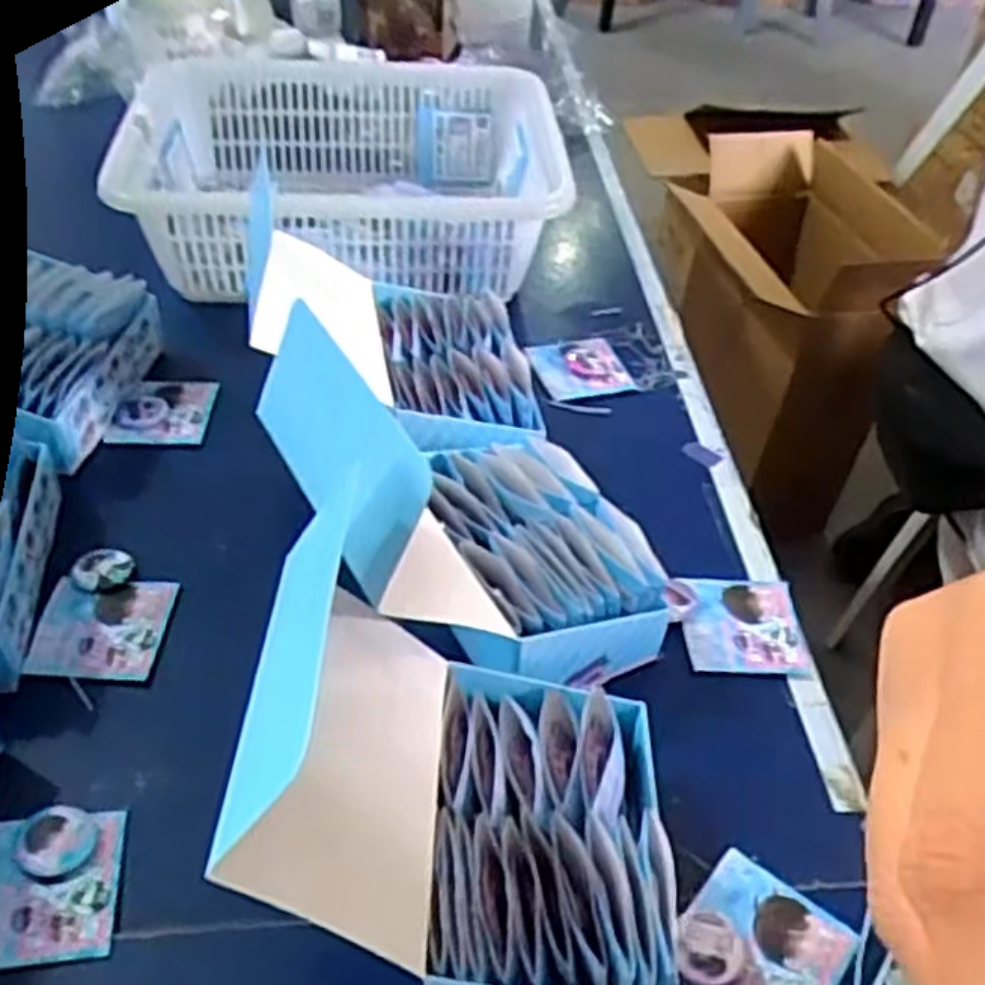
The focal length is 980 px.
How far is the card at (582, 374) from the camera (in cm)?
74.6
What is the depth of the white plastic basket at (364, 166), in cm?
84.4
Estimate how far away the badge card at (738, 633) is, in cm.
57.2
